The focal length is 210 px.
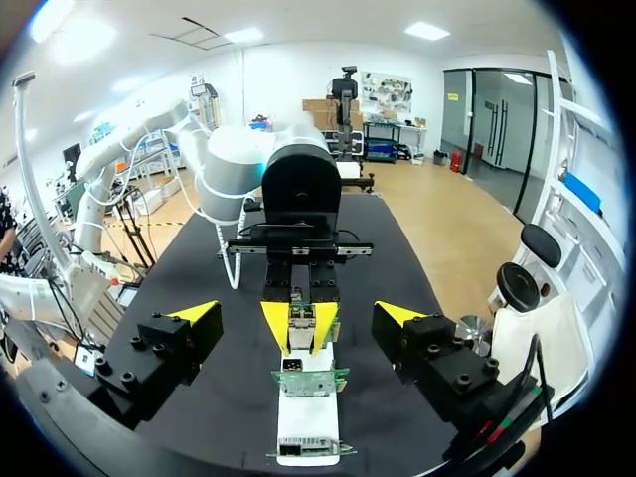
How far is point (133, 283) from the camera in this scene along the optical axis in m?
0.881

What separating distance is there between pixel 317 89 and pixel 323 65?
19.71 inches

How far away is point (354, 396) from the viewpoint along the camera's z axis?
0.223 m

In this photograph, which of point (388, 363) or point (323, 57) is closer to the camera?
point (388, 363)

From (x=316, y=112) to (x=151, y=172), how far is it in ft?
12.566

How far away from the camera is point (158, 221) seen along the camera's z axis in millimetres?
2224

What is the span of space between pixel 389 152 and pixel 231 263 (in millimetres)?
3719

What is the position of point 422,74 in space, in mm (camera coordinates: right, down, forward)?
(2279, -3063, 2705)

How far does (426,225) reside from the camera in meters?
1.862

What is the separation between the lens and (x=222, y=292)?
0.397 meters

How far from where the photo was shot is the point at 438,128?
336.6 cm

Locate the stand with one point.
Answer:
(307, 413)

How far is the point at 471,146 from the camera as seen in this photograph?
8.868ft

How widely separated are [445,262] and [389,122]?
2943 mm

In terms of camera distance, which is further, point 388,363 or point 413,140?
point 413,140

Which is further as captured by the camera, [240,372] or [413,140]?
[413,140]

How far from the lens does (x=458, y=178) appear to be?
9.706 ft

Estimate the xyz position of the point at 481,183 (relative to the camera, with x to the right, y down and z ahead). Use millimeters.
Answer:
(3130, -864, 2670)
